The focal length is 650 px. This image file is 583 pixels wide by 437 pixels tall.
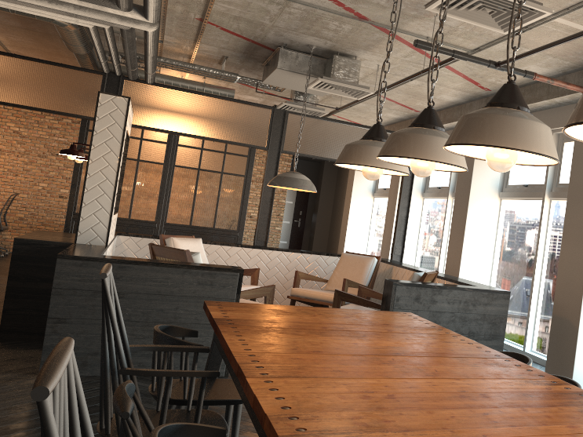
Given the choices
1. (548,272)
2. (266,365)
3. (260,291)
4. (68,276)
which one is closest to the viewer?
(266,365)

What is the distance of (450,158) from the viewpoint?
2.41m

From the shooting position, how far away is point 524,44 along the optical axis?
5.62 m

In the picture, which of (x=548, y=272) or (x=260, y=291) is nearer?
(x=260, y=291)

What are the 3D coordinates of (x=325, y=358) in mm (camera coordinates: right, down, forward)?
(123, 512, 2506)

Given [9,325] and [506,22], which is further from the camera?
[9,325]

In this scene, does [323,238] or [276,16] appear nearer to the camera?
[276,16]

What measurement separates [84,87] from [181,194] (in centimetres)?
198

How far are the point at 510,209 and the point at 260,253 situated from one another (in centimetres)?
323

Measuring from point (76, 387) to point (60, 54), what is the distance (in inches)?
400

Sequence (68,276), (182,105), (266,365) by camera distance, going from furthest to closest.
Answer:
(182,105) → (68,276) → (266,365)

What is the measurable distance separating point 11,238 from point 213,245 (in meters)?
6.19

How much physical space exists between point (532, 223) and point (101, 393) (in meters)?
5.85

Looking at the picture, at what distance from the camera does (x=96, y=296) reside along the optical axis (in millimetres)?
5302

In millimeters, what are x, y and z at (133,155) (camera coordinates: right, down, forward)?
(-2053, -879, 10459)

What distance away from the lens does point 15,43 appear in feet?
34.9

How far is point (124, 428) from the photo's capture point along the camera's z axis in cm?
209

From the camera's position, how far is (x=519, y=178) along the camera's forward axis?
25.9 feet

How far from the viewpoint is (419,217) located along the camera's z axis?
10990 mm

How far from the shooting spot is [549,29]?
5076 millimetres

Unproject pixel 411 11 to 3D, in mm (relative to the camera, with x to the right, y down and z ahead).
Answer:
(949, -1733, 5463)

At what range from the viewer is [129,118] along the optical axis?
6.79m

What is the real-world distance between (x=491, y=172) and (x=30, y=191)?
8842mm
